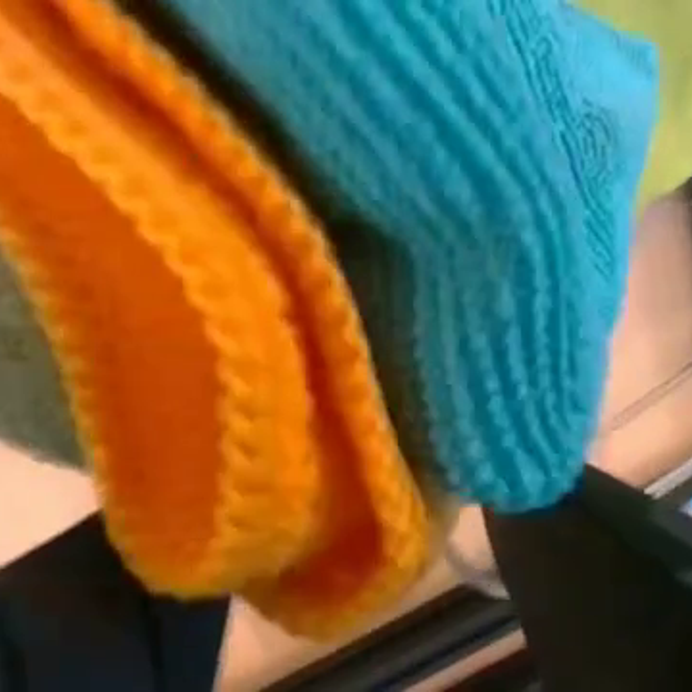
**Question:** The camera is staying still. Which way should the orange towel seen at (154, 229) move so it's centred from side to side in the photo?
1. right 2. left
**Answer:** 1

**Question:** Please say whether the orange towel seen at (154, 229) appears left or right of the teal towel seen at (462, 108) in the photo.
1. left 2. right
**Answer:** 1

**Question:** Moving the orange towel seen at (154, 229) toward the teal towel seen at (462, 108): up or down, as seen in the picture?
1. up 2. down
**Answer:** 1

